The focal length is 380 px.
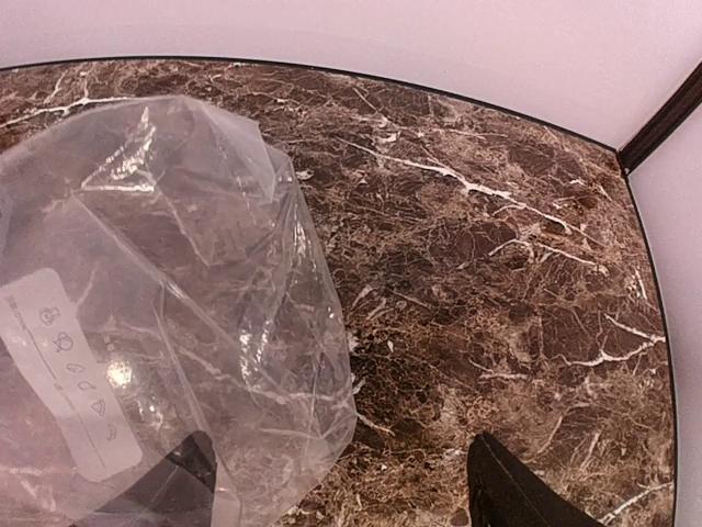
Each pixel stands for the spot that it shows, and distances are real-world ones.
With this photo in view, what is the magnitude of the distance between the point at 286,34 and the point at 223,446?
1.474 feet

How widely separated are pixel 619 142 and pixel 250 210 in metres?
0.579

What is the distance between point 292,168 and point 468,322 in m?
0.215

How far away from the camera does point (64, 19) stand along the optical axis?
0.353 meters

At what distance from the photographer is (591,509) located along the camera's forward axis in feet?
0.804

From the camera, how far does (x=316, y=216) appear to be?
0.332 metres

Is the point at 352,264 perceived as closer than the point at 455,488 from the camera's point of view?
No

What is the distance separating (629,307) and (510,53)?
34.1 centimetres

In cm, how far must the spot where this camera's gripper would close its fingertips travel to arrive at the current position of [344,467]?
18.2

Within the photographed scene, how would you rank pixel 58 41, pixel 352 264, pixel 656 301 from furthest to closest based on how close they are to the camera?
pixel 58 41 > pixel 656 301 > pixel 352 264

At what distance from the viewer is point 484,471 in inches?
3.19

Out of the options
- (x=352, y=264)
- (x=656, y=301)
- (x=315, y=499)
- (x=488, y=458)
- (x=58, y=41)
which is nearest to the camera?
(x=488, y=458)

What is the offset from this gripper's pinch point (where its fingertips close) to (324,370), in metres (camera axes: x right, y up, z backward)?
(-0.013, -0.028, -0.183)

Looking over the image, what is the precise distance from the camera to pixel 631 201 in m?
0.419

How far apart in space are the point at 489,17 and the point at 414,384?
0.410 meters

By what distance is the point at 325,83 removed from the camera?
0.413 m

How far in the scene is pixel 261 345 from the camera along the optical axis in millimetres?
275

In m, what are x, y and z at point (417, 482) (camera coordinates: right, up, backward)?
(0.058, -0.165, -0.249)

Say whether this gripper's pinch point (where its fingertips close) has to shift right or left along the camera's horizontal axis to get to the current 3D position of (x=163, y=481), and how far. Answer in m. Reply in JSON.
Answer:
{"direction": "left", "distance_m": 0.040}

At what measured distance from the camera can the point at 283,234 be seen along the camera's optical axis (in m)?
0.318

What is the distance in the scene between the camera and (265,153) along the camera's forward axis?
0.350 m

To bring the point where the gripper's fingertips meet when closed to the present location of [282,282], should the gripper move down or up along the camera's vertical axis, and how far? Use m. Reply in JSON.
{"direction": "up", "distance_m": 0.037}

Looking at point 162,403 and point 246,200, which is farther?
point 246,200

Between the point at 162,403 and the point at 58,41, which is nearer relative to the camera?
the point at 162,403

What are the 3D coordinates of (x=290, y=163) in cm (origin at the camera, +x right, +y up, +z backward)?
(-4.9, 9.8, -35.4)

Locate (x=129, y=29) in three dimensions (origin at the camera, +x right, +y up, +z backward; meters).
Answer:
(-0.287, 0.320, -0.386)

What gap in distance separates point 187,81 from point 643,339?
0.615 metres
